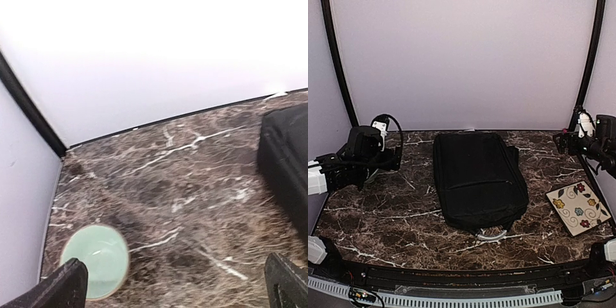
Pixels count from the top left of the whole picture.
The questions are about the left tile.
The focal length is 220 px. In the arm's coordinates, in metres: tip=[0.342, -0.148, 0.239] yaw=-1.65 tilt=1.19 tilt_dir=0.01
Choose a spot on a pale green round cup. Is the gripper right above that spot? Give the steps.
Pale green round cup: pixel (96, 260)
Where the gripper would land: (211, 304)
Error right in the image ≈ -0.168 m
Error up in the image ≈ 0.065 m
Image right, in the arm's axes = (cos(yaw), sin(yaw)) = (cos(-1.65), sin(-1.65)) = (-0.079, -0.997)
Image up, in the arm's axes = (-sin(yaw), cos(yaw)) = (0.997, -0.079)
Move = error right × image right + error up × image up = -0.168 × (-0.079, -0.997) + 0.065 × (0.997, -0.079) = (0.078, 0.162) m
Target = tip + move = (0.342, -0.148) + (0.078, 0.162) = (0.420, 0.014) m
Length of the move = √(0.078² + 0.162²) = 0.180 m
Lined up (within 0.02 m)? 0.180 ≥ 0.02, so no
